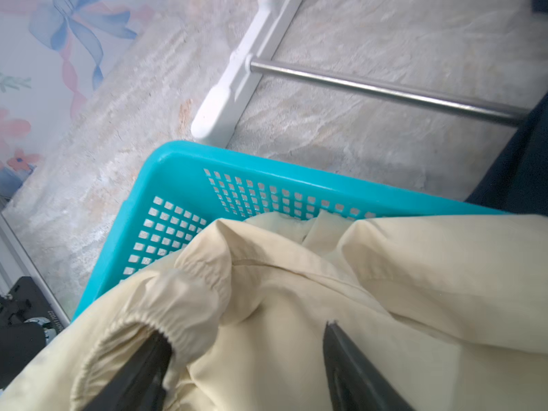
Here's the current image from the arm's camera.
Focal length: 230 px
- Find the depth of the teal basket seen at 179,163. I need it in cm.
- Estimated at 20.1 centimetres.
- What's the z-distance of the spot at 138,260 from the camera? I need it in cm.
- Around 19.8 centimetres.
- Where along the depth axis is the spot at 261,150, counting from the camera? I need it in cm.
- It's about 29.9 centimetres away.
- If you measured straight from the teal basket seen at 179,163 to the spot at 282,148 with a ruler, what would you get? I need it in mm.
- Around 137 millimetres, point to point.
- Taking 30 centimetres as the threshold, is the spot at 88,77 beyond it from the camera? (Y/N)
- Y
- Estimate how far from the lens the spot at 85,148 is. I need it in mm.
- Roughly 359 millimetres.
